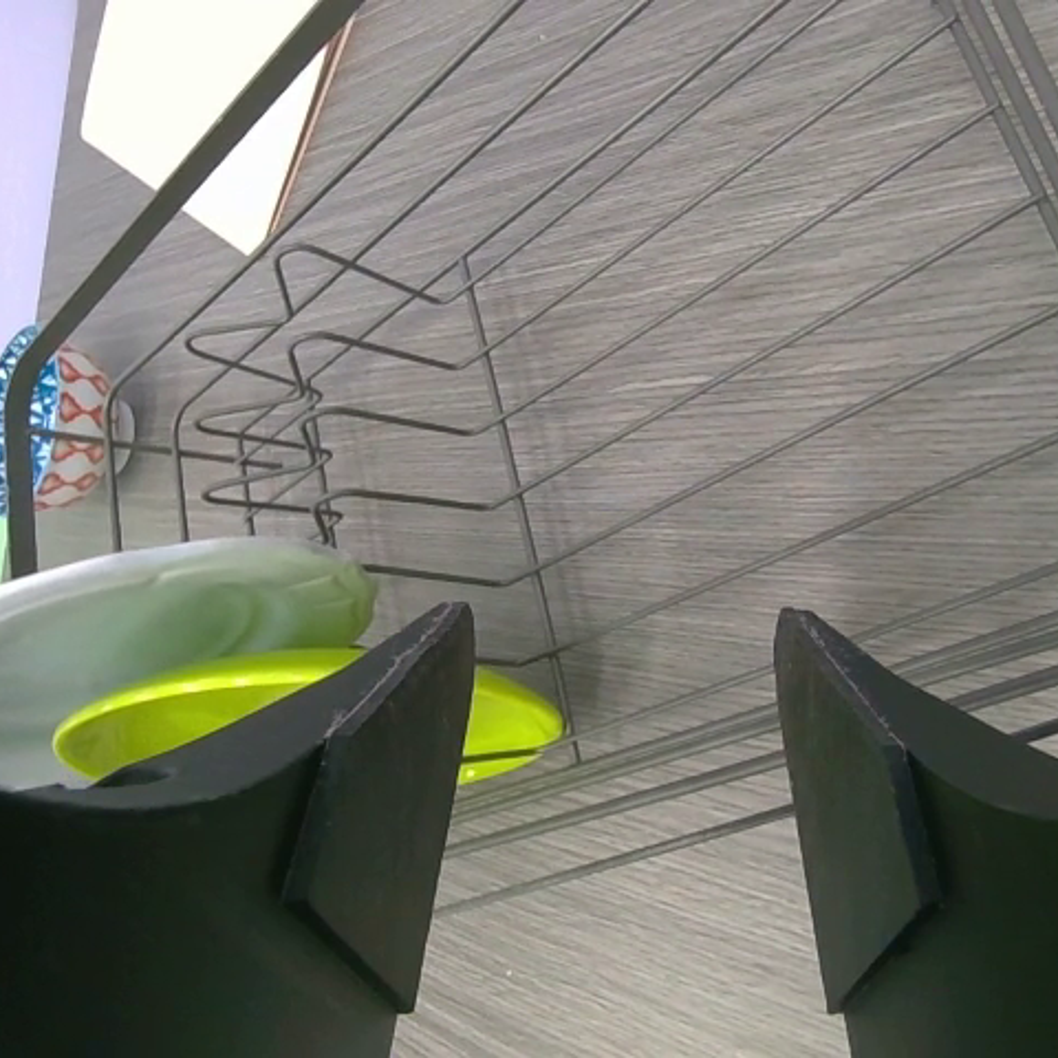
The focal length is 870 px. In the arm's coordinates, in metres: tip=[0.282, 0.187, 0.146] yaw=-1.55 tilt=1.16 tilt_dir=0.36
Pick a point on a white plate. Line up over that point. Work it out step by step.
White plate: pixel (31, 649)
Spot straight below the gripper: (893, 653)
Gap right in the picture: about -0.157 m
Gap up in the picture: about -0.002 m
Picture right, in the arm's axes = (cos(yaw), sin(yaw)) = (cos(-1.55), sin(-1.55)) = (0.021, -1.000)
Picture up, in the arm's axes = (-sin(yaw), cos(yaw)) = (1.000, 0.021)
Move = gap right * picture right + gap up * picture up = -0.157 * (0.021, -1.000) + (-0.002) * (1.000, 0.021) = (-0.005, 0.157) m
Target = tip + move = (0.282, 0.187) + (-0.005, 0.157) = (0.277, 0.344) m
Length of the move = sqrt((-0.005)^2 + 0.157^2) = 0.157 m
Already lined up (within 0.02 m)? 0.157 >= 0.02, so no
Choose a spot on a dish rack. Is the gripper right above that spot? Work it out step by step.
Dish rack: pixel (649, 375)
Spot straight below the gripper: (893, 653)
Gap right in the picture: about -0.084 m
Gap up in the picture: about 0.101 m
Picture right, in the arm's axes = (cos(yaw), sin(yaw)) = (cos(-1.55), sin(-1.55)) = (0.021, -1.000)
Picture up, in the arm's axes = (-sin(yaw), cos(yaw)) = (1.000, 0.021)
Move = gap right * picture right + gap up * picture up = -0.084 * (0.021, -1.000) + 0.101 * (1.000, 0.021) = (0.099, 0.086) m
Target = tip + move = (0.282, 0.187) + (0.099, 0.086) = (0.381, 0.273) m
Length of the move = sqrt(0.099^2 + 0.086^2) = 0.131 m
Lined up (within 0.02 m)? 0.131 >= 0.02, so no
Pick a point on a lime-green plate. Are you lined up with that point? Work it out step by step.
Lime-green plate: pixel (159, 715)
Spot straight below the gripper: (893, 653)
Gap right in the picture: about -0.134 m
Gap up in the picture: about -0.018 m
Picture right, in the arm's axes = (cos(yaw), sin(yaw)) = (cos(-1.55), sin(-1.55)) = (0.021, -1.000)
Picture up, in the arm's axes = (-sin(yaw), cos(yaw)) = (1.000, 0.021)
Move = gap right * picture right + gap up * picture up = -0.134 * (0.021, -1.000) + (-0.018) * (1.000, 0.021) = (-0.021, 0.134) m
Target = tip + move = (0.282, 0.187) + (-0.021, 0.134) = (0.261, 0.321) m
Length of the move = sqrt((-0.021)^2 + 0.134^2) = 0.136 m
Lined up (within 0.02 m)? 0.136 >= 0.02, so no
